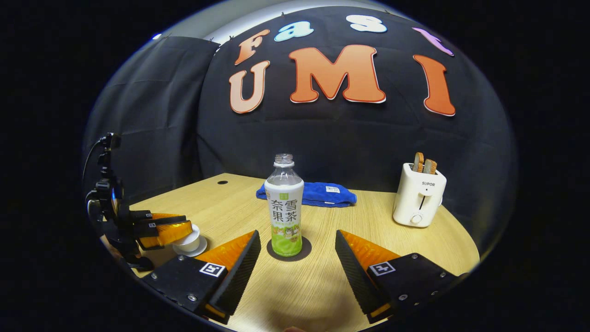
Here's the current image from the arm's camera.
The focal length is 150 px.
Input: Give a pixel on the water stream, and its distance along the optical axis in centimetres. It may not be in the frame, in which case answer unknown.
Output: unknown
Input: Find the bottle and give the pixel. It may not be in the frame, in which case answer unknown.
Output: column 286, row 207
